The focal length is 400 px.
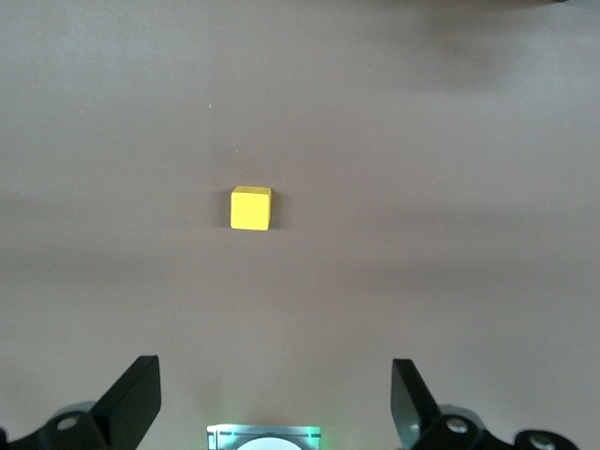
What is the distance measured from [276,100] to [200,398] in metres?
0.497

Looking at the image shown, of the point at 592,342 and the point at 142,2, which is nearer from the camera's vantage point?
the point at 142,2

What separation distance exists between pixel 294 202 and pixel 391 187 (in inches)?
5.54

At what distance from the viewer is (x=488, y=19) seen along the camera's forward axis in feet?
1.651

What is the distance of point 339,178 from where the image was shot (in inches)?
22.05

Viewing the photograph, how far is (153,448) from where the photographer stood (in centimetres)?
69.4

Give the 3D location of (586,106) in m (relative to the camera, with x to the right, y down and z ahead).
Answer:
(0.395, -0.164, 0.534)

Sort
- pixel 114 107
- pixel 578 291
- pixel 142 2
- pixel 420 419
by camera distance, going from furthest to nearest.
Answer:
pixel 578 291, pixel 114 107, pixel 142 2, pixel 420 419

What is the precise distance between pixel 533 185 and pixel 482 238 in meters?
0.104

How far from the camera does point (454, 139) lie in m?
0.546

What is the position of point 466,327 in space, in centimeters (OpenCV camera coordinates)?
(26.9, 16.4, 63.0)

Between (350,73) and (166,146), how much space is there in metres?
0.268

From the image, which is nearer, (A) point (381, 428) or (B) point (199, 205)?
(B) point (199, 205)

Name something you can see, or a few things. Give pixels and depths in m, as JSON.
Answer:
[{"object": "yellow block", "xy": [249, 209], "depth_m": 0.519}]

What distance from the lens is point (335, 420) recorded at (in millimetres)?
680

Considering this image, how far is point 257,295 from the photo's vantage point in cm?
61.1

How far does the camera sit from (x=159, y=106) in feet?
1.740

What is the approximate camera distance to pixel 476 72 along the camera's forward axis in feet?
1.710
